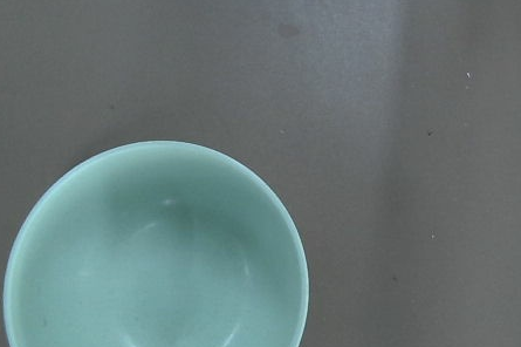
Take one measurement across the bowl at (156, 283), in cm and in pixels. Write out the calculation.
True size ≈ 13.4 cm
Edge pixels: (4, 296), (307, 296)
Apparent size = 307 − 4 = 303 px
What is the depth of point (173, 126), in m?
0.311
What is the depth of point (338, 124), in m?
0.314
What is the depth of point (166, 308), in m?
0.289
